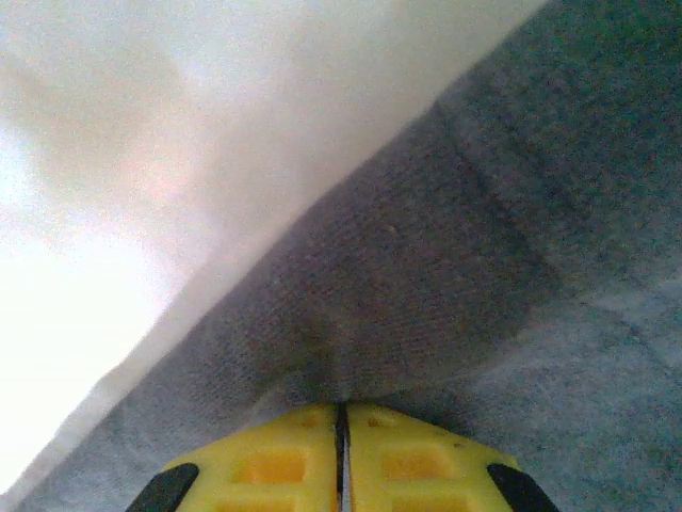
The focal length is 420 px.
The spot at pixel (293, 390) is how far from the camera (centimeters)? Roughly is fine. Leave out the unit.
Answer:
9
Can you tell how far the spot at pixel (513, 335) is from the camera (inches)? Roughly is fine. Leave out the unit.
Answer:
3
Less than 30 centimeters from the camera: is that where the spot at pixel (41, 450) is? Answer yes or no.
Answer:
yes
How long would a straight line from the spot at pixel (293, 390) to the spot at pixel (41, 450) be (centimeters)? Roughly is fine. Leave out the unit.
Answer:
10
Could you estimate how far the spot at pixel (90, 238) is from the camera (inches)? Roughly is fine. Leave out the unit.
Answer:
3
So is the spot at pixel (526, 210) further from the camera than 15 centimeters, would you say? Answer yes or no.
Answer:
no
